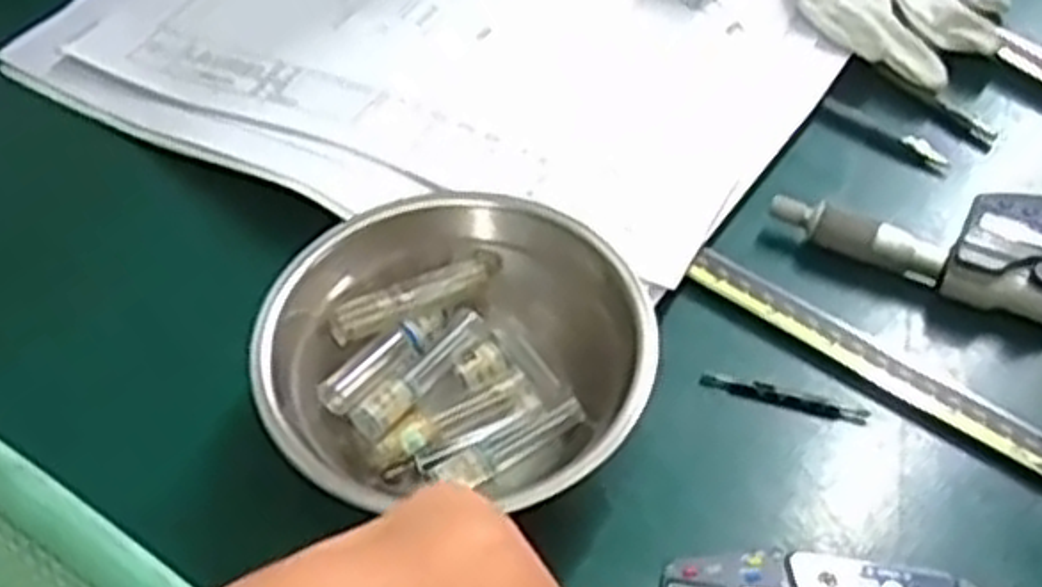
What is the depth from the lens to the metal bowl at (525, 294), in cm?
40.8
